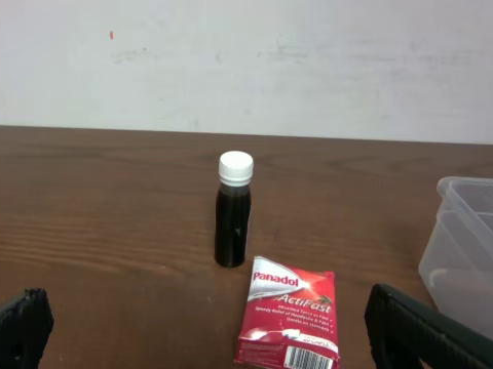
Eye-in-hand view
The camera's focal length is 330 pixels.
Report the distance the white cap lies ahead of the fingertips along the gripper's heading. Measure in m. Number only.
0.196
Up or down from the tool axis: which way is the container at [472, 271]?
down
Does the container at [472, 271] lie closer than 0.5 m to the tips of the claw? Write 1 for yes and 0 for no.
1
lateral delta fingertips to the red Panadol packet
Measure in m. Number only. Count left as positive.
-0.062
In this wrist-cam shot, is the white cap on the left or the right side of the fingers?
right
